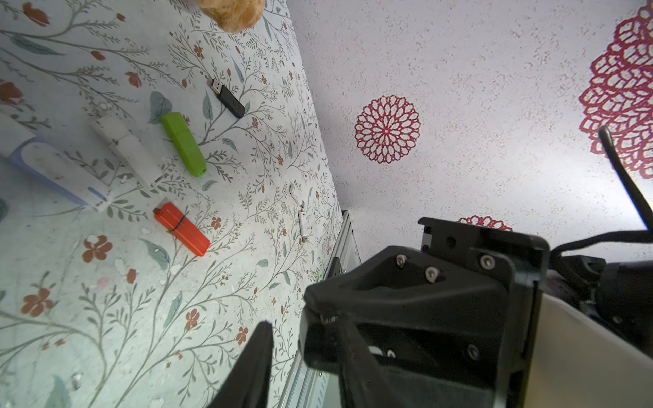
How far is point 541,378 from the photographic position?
0.10 metres

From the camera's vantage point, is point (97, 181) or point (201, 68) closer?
point (97, 181)

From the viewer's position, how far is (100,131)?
156 mm

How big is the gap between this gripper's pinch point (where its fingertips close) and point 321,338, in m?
0.007

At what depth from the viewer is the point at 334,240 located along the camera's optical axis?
0.57 metres

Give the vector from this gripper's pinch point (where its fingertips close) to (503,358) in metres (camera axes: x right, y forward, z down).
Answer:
(0.082, 0.001, 0.011)

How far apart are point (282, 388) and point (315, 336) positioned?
0.857 ft

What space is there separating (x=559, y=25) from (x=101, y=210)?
0.81m

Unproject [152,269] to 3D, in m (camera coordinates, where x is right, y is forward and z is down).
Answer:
(-0.120, 0.174, 0.048)

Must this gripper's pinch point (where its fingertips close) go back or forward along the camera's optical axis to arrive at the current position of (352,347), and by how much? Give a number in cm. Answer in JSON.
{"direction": "back", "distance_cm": 2.7}

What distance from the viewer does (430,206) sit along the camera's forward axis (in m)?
0.71

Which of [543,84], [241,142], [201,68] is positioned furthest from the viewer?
[543,84]

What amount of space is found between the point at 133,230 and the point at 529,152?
812 millimetres

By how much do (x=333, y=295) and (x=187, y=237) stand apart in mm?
150

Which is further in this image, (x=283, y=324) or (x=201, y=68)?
(x=283, y=324)

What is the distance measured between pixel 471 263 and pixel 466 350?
38 mm

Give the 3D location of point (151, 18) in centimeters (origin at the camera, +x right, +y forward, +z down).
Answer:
(-13.9, 20.0, -15.2)

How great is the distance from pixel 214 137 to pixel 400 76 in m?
0.54

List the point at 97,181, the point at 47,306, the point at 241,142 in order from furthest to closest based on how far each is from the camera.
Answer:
the point at 241,142 → the point at 97,181 → the point at 47,306

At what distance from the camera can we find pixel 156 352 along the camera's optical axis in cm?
16.8

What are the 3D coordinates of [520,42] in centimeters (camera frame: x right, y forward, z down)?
(46.4, 50.2, -32.8)

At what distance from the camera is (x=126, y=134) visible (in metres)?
0.17

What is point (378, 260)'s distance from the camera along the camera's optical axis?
0.13 meters

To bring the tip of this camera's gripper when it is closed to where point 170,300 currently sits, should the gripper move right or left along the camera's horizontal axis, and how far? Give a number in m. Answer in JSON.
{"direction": "left", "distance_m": 0.111}

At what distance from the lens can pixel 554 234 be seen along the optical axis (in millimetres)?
647

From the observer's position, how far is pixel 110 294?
0.15 metres

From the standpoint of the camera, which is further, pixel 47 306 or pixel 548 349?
pixel 47 306
